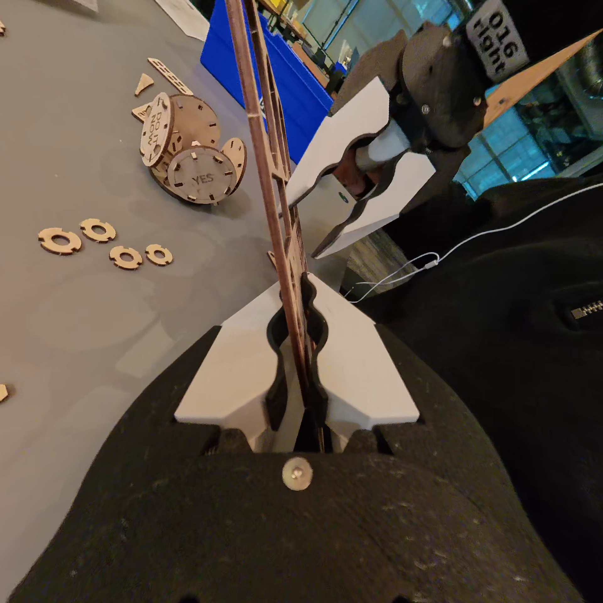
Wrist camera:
Question: Depth of the surface at [188, 301] from the viewer?
Answer: ~17.9 centimeters

Question: Can you tell how far the surface at [377, 4] is from the camera?
Answer: ~467.2 centimeters

Question: Which lies at a shorter distance from the camera: the surface at [497, 154] or the surface at [554, 242]?
Answer: The surface at [554, 242]

Question: Depth ordering question: the surface at [357, 431] in front of the surface at [216, 264] relative to the camera? Reply YES or NO.
Answer: YES

Question: Guess how far the surface at [575, 248] is from the lens.
Answer: ~19.8 centimeters

Question: Can you measure the surface at [554, 242] to the surface at [216, 264]?
Answer: ~28.6 centimeters

